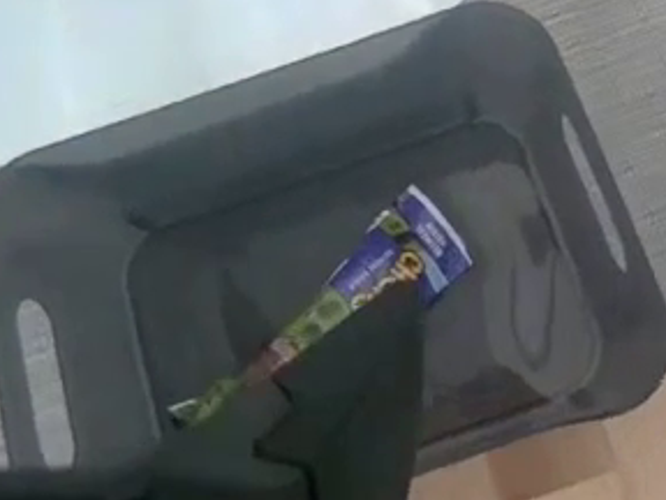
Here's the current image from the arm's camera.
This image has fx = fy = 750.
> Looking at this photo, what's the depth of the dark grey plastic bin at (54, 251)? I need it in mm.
272 millimeters
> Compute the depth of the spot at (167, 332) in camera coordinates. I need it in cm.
31.8 centimeters
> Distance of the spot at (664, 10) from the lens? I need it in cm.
30.6 centimeters
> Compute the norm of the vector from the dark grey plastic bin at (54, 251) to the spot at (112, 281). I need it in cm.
4.1 centimeters
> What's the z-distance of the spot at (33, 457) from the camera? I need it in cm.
24.1 centimeters
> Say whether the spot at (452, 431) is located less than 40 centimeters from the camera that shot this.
yes
